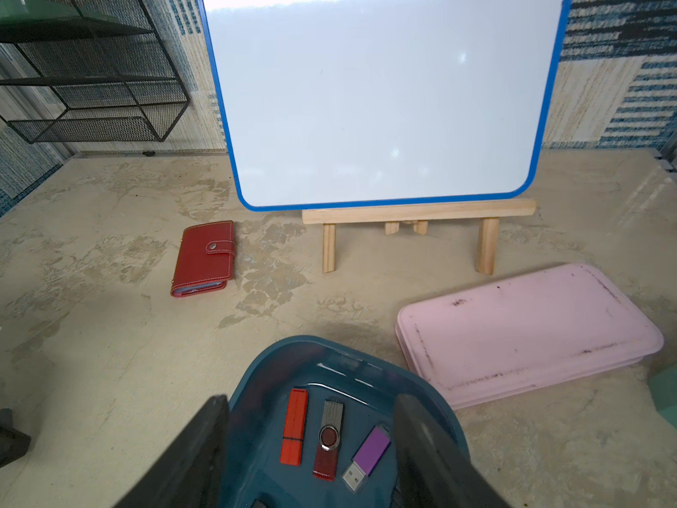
Relative to the gripper, how far over to the left or right is the purple drive near (x=376, y=443)?
Answer:
53 mm to the right
Relative to the gripper, how far over to the left or right is the pink case near (x=500, y=339)?
Answer:
166 mm to the right
Relative to the gripper, how far over to the left or right is the red wallet near (x=204, y=267)?
Answer:
145 mm to the left
From the tips of the fingers, how far forward along the approach axis is the purple drive near (x=376, y=443)?
Answer:
83 mm
How far is the red wallet near (x=204, y=267) beyond where the jaws currently end, along the gripper axis?
Answer:
268 mm
What's the depth of the pink case near (x=500, y=339) in this frame?
Answer:
252 mm
